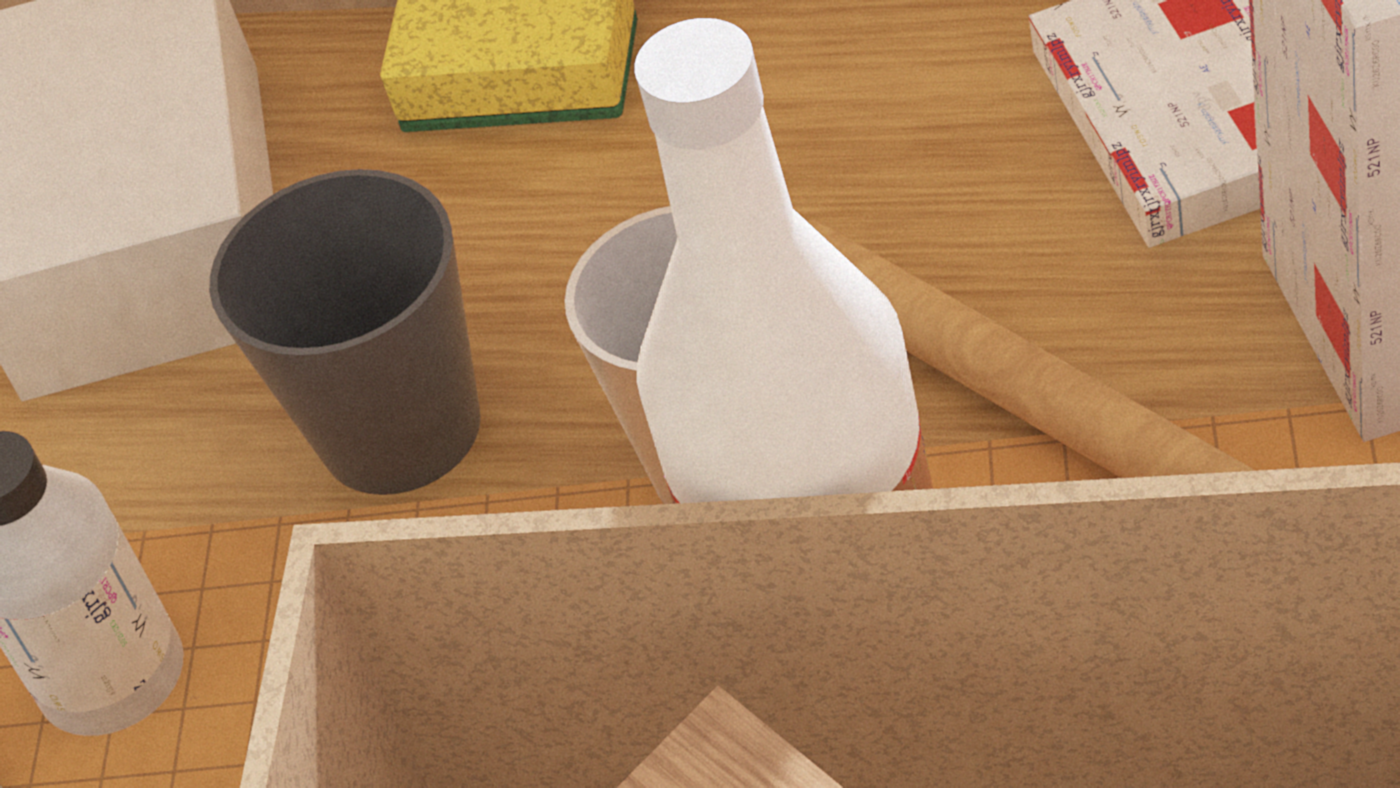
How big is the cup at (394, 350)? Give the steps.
True size ~ 11.7 cm
Edge pixels: (279, 191), (468, 451)
Apparent size = sqrt((468 - 279)**2 + (451 - 191)**2) = 321 px
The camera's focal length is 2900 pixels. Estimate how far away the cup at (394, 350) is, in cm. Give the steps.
Depth = focal length * true size / apparent size = 2900 * 11.7 / 321 = 105.7 cm
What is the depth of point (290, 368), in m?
0.990
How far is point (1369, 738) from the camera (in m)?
0.860
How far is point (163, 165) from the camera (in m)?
1.099
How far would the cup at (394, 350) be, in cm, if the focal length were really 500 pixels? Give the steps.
Depth = focal length * true size / apparent size = 500 * 11.7 / 321 = 18.2 cm
